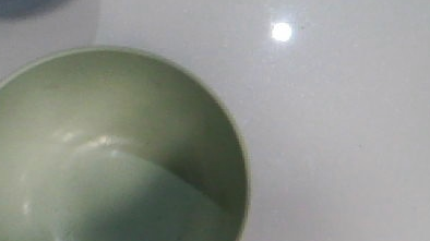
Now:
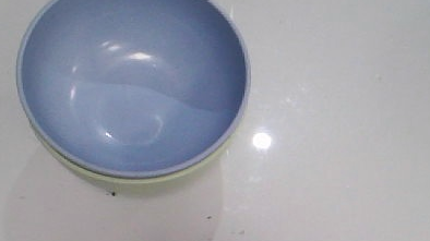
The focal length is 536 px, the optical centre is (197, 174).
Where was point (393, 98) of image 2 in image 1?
out of view
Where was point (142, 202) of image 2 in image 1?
out of view
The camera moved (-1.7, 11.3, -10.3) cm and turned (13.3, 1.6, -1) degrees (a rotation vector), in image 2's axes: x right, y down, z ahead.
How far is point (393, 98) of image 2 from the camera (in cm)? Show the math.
In image 1: out of view, so can't triangulate
Depth by eye: about 40.4 cm
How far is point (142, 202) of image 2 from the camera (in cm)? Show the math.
In image 1: out of view, so can't triangulate
Depth by eye: about 35.5 cm
